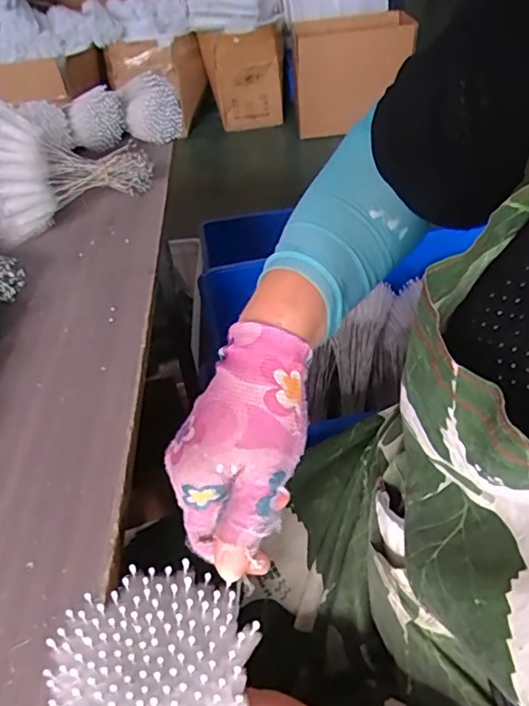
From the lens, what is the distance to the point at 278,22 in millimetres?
2251

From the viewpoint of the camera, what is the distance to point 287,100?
2.407 meters

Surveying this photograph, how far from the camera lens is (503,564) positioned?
0.233 m

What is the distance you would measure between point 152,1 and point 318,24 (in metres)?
0.655

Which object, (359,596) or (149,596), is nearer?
(149,596)

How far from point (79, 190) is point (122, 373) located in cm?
33.5

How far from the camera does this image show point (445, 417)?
20.2cm

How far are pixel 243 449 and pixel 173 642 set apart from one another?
9.7 centimetres

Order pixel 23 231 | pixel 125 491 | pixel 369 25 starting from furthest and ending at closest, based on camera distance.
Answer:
pixel 369 25, pixel 23 231, pixel 125 491

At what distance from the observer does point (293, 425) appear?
0.914 feet

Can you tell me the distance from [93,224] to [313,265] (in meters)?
0.463

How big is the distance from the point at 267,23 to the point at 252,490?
7.944ft

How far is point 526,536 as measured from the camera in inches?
9.24

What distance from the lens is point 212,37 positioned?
2.255 meters

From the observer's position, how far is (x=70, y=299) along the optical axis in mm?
559

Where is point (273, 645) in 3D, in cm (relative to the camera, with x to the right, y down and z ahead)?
(0.7, 21.8, 40.1)

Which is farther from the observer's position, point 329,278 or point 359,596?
point 359,596

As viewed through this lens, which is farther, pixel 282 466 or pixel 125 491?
pixel 125 491

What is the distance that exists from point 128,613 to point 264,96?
2452 millimetres

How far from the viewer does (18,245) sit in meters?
0.649

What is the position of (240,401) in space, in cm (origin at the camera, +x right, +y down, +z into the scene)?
(-1.2, 2.5, 27.4)

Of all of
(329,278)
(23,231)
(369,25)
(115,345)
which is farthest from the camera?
(369,25)

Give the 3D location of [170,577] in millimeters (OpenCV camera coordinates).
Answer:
(-50, 119, 286)
